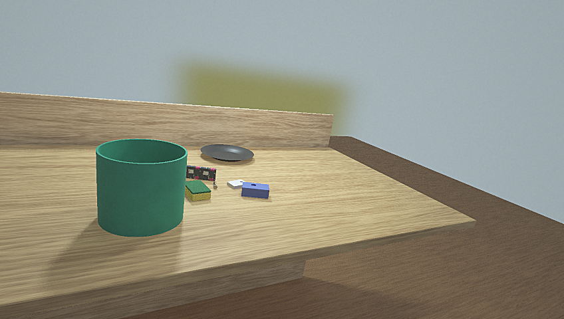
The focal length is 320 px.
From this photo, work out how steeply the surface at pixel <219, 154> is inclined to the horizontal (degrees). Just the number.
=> 3
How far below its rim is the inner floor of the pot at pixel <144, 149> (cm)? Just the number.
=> 17.9
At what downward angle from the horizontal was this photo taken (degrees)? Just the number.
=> 17
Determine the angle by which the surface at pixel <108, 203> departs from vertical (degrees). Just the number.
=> 0
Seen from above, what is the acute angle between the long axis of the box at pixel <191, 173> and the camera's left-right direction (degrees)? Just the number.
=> 2
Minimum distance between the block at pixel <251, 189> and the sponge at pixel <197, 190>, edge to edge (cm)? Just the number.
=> 10.3
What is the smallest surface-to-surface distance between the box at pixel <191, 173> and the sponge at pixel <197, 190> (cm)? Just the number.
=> 7.3
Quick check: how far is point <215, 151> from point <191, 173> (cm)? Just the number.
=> 35.4
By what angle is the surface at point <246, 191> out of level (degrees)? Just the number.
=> 89
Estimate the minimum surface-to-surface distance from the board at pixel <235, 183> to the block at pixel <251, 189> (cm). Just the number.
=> 1.6
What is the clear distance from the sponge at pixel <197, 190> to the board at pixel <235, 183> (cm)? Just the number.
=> 9.9
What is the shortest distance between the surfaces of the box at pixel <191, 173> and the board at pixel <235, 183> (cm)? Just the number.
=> 4.8
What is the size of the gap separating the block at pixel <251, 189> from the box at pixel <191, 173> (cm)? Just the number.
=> 11.1
